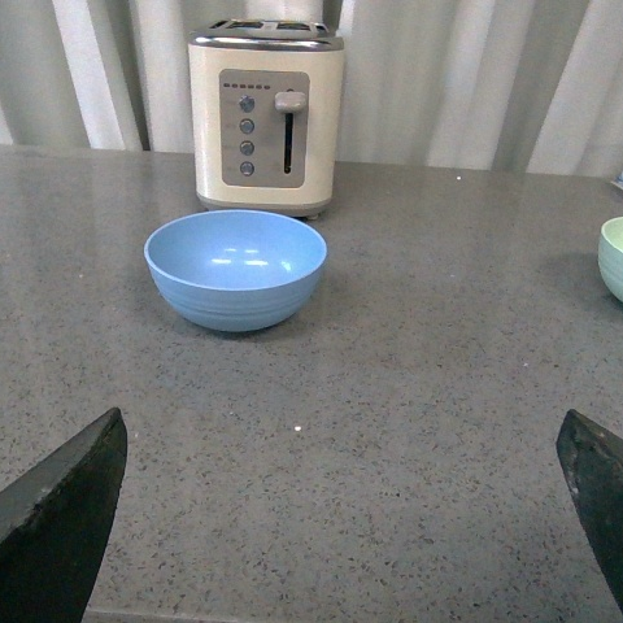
[request] The blue bowl at x=232, y=269 closer than 30 inches to the fingertips?
[reply] Yep.
